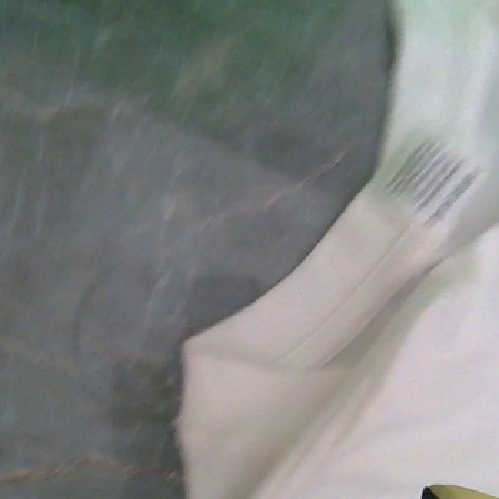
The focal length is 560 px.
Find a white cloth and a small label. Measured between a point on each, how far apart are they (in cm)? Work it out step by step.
White cloth: pixel (488, 332), depth: about 18.2 cm
Small label: pixel (433, 178), depth: about 18.1 cm
Difference in the image plane: about 5.3 cm
Depth difference = 18.2 - 18.1 = 0.1 cm
Total distance = sqrt(difference in the image plane^2 + depth difference^2) = sqrt(5.3^2 + 0.1^2) = 5.3 cm
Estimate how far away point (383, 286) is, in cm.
18.0
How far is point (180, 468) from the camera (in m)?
0.178
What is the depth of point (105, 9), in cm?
17.6
